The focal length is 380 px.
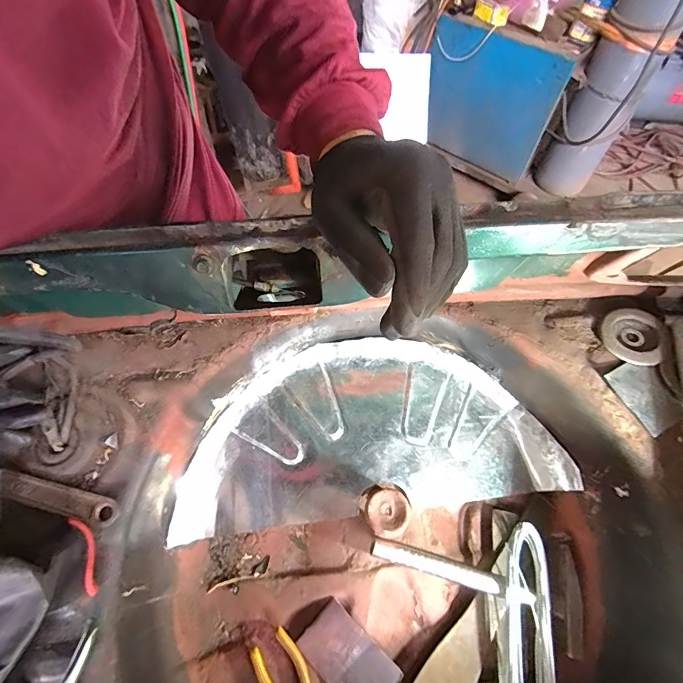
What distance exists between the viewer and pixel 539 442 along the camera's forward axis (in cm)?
57.3

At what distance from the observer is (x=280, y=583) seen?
503 millimetres

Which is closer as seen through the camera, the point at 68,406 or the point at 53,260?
the point at 53,260

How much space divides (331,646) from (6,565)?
0.35 metres

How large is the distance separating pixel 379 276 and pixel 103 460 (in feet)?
1.38

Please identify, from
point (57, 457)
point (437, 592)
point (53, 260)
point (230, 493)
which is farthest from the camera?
point (230, 493)

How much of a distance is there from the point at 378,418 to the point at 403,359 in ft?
0.34

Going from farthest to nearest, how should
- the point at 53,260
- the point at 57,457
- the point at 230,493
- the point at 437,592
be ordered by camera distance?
the point at 230,493 > the point at 437,592 > the point at 57,457 > the point at 53,260

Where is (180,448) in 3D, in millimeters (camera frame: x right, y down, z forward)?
(-215, 143, 505)

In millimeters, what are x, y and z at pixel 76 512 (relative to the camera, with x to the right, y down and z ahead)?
(-283, 183, 403)

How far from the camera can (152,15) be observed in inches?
12.00

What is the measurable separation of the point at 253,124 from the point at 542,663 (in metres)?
1.82

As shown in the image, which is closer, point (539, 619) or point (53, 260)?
point (53, 260)

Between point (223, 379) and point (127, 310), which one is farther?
point (223, 379)

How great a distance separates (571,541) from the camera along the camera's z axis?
21.03 inches

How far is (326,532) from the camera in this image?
519mm

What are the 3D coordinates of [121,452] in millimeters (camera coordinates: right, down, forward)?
(-260, 132, 447)

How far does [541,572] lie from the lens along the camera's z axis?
472 mm

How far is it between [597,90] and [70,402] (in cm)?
191.7

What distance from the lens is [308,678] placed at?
1.461 ft

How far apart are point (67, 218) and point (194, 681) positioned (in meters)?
0.52

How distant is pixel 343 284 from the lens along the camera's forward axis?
1.015 feet

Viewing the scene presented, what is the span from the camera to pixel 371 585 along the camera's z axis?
47.9 cm
